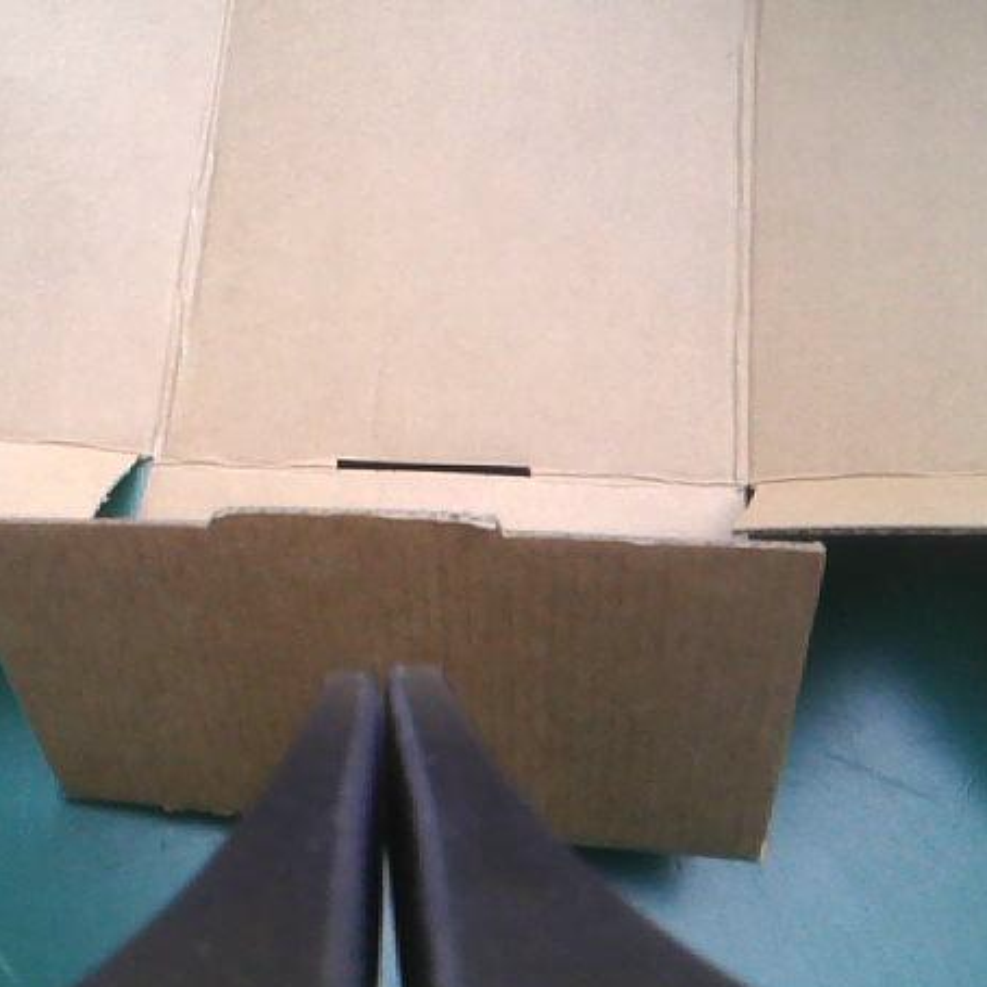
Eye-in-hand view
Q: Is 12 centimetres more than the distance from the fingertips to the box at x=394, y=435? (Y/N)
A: N
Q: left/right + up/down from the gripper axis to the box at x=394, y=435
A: right by 0.9 centimetres; down by 4.0 centimetres
